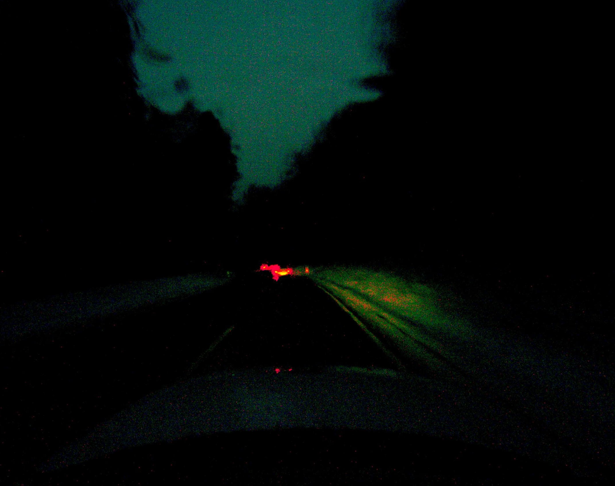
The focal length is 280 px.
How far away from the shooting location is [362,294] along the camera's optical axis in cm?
1198

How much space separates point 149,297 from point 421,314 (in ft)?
32.2

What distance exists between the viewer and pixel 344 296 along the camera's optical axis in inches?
456

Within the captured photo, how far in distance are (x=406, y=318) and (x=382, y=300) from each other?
3157 mm

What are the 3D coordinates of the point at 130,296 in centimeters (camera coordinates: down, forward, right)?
(211, 1102, -716)

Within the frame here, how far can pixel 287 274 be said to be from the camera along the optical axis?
27122 millimetres

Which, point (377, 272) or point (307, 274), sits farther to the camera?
point (307, 274)

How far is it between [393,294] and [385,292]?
2.38ft

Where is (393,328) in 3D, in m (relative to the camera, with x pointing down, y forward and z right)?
(1.79, 5.90, 1.83)

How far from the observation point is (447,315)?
6.36 metres

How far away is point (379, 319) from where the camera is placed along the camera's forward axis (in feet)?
22.6

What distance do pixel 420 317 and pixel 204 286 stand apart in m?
14.0

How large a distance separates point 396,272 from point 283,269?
15851 mm

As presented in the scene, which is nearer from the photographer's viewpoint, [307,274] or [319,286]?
[319,286]

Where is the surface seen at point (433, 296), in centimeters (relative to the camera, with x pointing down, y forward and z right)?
(151, 797, 358)

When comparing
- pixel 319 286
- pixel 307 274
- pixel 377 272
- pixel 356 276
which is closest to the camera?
pixel 377 272

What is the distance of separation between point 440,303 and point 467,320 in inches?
56.9

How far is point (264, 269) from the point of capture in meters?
44.6

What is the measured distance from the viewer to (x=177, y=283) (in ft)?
54.5

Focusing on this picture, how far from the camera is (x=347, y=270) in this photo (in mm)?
22539

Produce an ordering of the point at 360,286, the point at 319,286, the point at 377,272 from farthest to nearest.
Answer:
1. the point at 319,286
2. the point at 377,272
3. the point at 360,286

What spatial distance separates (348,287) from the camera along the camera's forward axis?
14.6m

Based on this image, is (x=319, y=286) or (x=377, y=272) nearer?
(x=377, y=272)
